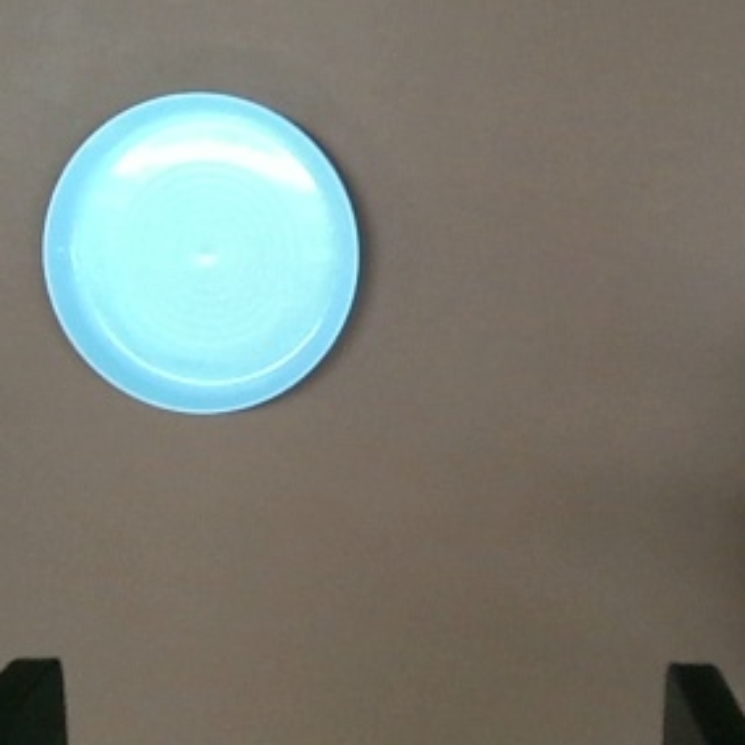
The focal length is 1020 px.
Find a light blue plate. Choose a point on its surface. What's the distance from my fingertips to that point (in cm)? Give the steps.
Where the fingertips would meet: pixel (364, 720), depth ≈ 16.4 cm
Light blue plate: pixel (200, 258), depth ≈ 60.2 cm
Ahead = object depth - fingertip depth = 60.2 - 16.4 = 43.8 cm
Right of the fingertips ≈ -12.4 cm
Down from the fingertips ≈ -10.8 cm
Straight-line distance = √(ahead² + right² + down²) = √(43.8² + (-12.4)² + (-10.8)²) = 46.8 cm
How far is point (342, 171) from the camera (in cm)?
60.0
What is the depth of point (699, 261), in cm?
59.4
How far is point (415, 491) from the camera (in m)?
0.617
